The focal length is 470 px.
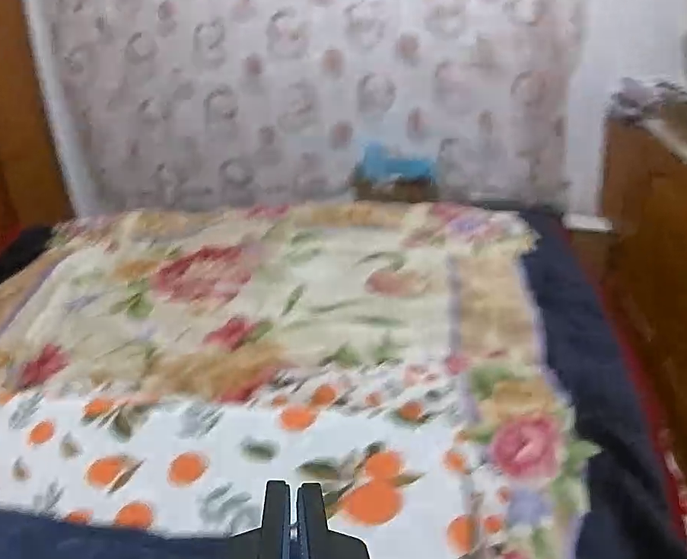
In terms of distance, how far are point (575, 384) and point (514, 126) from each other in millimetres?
1398

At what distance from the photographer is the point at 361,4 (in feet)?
5.403

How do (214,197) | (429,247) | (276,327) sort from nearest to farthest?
(276,327) < (429,247) < (214,197)

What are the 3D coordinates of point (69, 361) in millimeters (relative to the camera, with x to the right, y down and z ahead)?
(-516, 138, 769)

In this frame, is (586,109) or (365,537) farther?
(586,109)

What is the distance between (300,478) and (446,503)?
7.4cm

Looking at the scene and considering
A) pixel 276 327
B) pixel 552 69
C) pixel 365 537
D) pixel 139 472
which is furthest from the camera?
pixel 552 69

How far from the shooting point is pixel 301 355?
0.744m

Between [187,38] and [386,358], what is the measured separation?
5.575 ft

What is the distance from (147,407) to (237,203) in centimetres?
190.3

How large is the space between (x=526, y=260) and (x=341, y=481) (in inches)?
36.73

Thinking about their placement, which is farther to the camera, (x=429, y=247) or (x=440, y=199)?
(x=440, y=199)

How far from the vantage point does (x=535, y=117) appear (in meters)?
1.723

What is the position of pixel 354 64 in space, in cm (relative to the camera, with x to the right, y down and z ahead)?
(6.4, -88.1, 177.0)

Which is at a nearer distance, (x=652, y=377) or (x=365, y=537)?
(x=365, y=537)

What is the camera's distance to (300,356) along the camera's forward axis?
0.743 m

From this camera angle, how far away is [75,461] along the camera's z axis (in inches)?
9.08

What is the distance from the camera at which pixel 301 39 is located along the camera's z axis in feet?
5.692

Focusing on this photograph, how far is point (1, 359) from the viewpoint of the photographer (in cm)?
76.2

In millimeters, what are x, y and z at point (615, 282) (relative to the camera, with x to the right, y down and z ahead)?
(1141, -40, 1733)

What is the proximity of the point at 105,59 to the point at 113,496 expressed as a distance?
2.163 m

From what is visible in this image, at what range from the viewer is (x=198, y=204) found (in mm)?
2102

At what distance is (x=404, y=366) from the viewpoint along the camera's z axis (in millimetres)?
705
